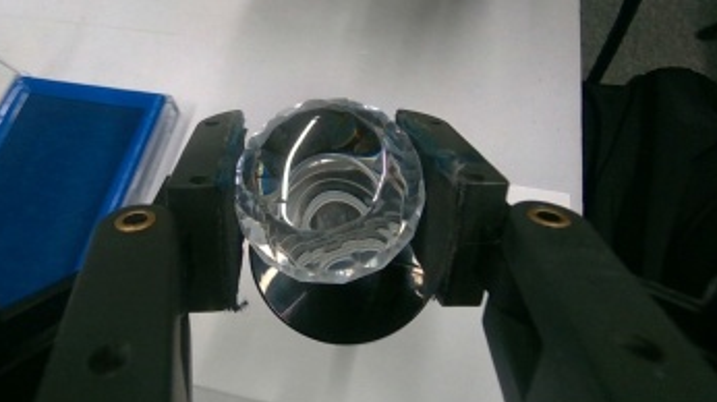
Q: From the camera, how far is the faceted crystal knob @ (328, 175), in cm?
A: 9.0 centimeters
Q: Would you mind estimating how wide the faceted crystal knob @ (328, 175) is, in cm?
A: 3.7 centimeters
